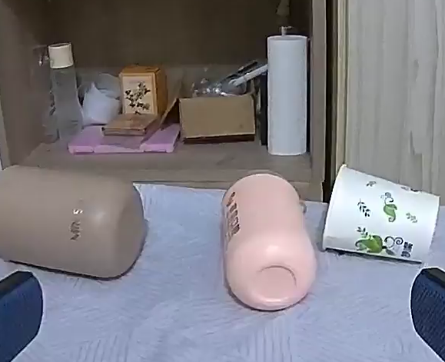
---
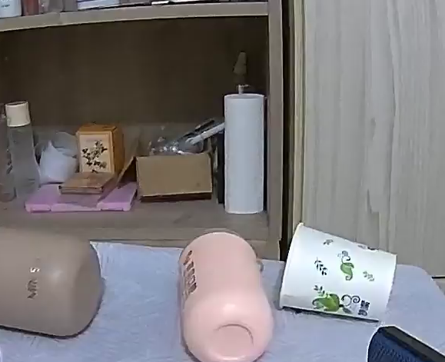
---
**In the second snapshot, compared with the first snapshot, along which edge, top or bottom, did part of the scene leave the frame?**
bottom

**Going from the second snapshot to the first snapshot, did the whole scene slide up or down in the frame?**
up

